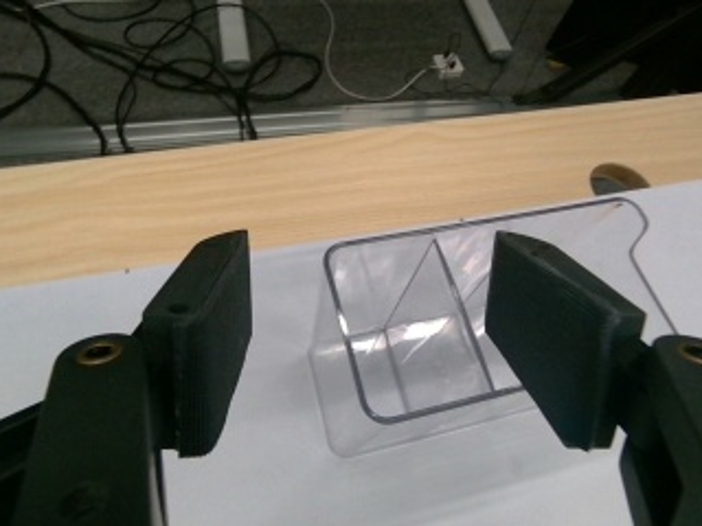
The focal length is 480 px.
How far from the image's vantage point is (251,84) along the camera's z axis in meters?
1.227

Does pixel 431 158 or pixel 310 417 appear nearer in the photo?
pixel 310 417

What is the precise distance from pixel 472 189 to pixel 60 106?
3.753ft

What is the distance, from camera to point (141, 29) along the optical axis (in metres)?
1.264

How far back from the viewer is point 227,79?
122.3cm

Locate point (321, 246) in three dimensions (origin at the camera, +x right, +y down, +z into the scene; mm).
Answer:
(-18, -10, 279)

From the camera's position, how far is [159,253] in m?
0.287

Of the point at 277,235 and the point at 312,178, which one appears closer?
the point at 277,235

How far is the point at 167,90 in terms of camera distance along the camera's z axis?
1.179 metres

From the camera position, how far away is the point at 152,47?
1240mm

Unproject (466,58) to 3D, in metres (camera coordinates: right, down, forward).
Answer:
(0.332, -0.594, 1.383)

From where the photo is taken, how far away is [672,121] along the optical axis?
403 millimetres

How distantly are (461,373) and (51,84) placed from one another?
1.285 metres

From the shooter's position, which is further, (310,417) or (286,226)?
(286,226)

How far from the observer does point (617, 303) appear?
78 mm

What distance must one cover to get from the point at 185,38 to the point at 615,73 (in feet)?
3.839

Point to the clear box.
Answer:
(424, 338)

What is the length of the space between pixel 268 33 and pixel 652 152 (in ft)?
3.900
